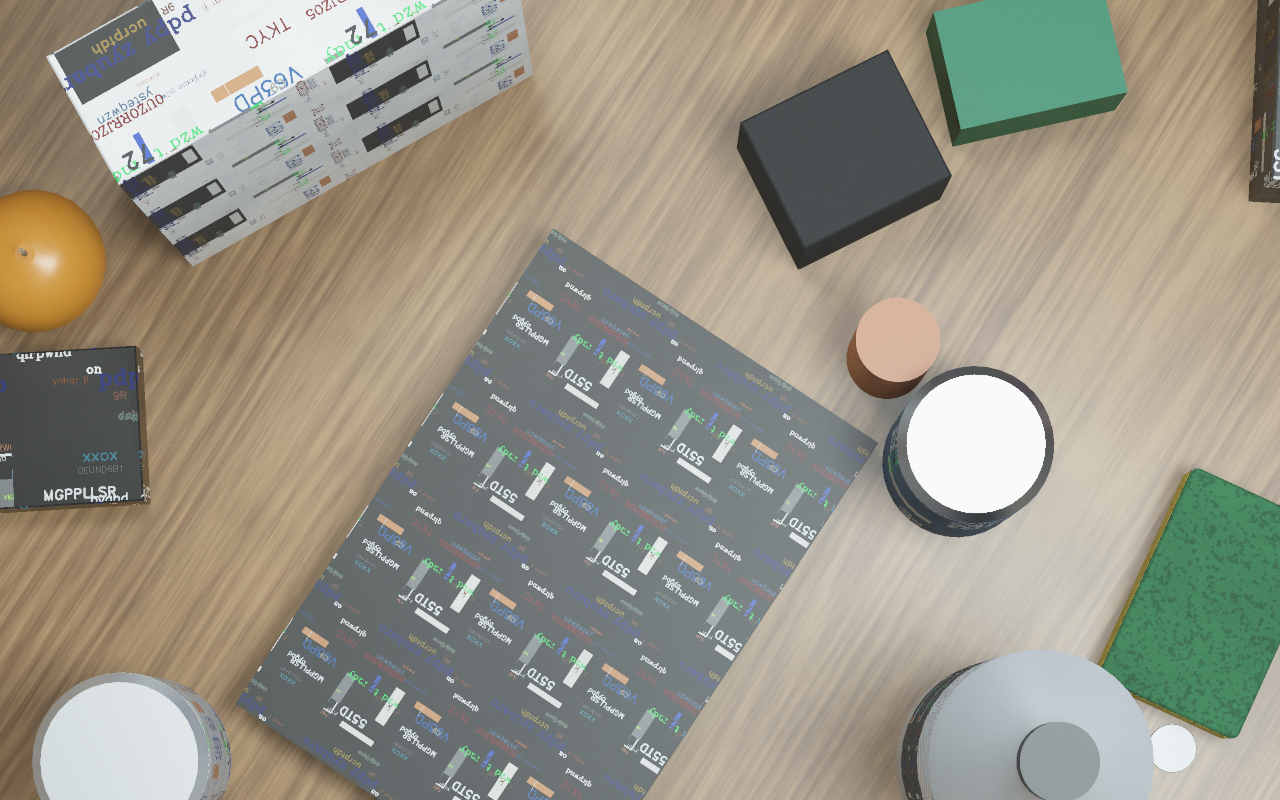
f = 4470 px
- How far does the coin at (1173, 748) lie from the point of view of this shot?
- The camera is 1.98 m from the coin at (1173, 748).
- Can you estimate how far the bottle at (1026, 734) is from the coin at (1173, 748)?
- Around 0.31 m.
- what is distance of the cylinder at (893, 348) to the camera
- I'd say 1.90 m.
- Say the depth of the bottle at (1026, 734).
- Depth: 1.69 m.
